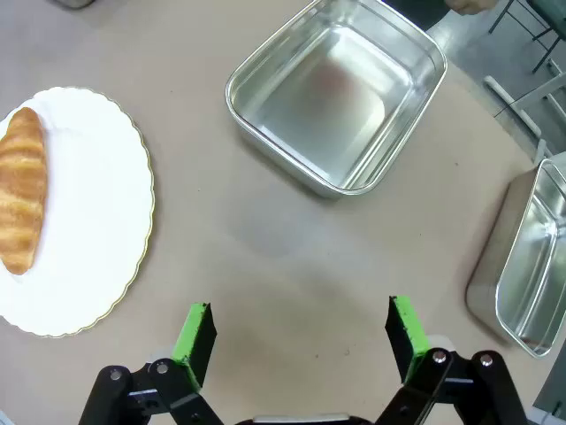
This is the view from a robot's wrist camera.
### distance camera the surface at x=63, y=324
0.21 m

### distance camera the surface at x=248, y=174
0.26 m

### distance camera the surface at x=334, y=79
0.28 m

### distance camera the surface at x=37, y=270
0.22 m

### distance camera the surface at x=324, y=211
0.26 m

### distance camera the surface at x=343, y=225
0.26 m

